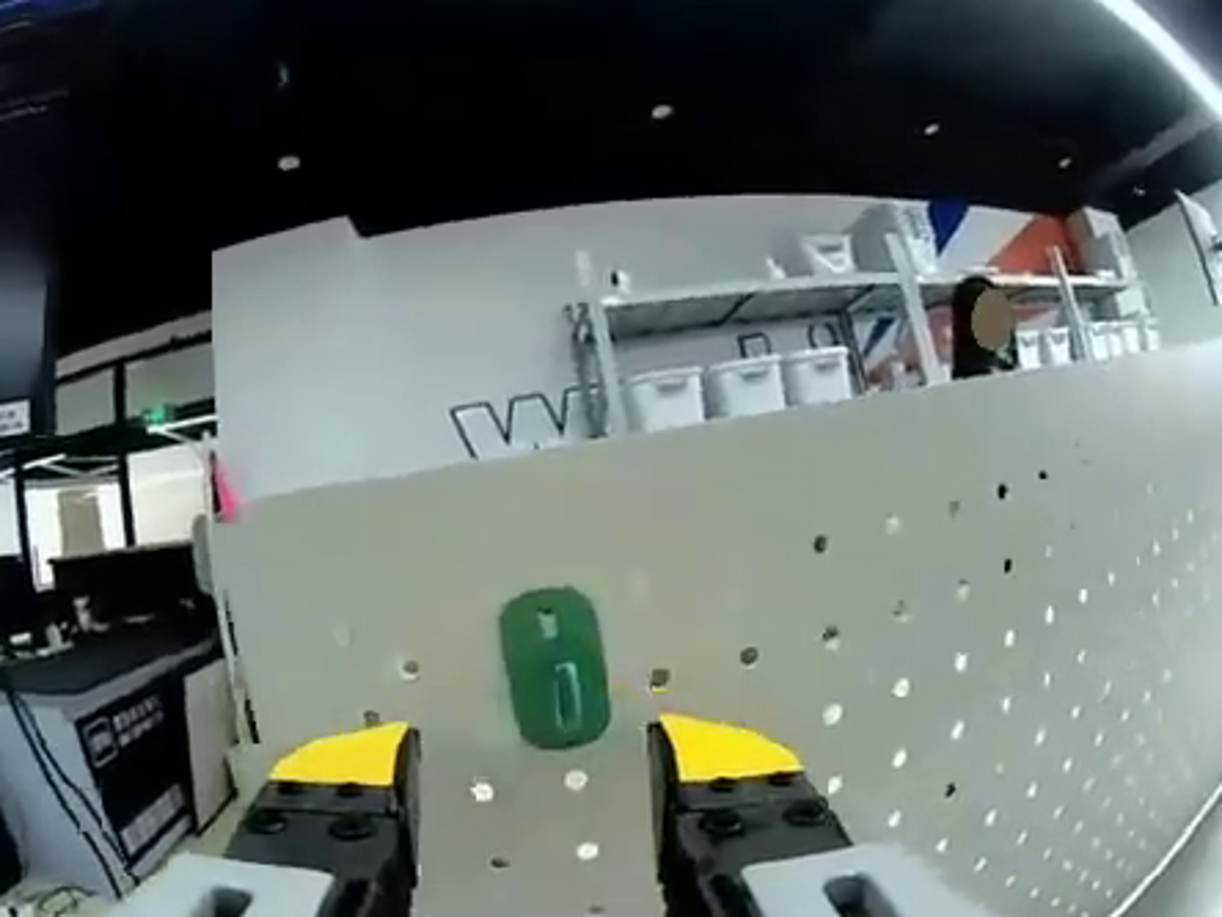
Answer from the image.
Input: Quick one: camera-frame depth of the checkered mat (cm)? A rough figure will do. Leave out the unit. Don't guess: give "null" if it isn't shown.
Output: null
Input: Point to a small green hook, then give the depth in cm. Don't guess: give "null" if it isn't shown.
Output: (554, 667), 14cm
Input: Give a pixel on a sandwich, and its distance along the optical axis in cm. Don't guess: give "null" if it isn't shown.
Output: null
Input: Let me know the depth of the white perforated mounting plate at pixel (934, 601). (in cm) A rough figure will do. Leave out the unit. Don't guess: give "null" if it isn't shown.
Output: 14
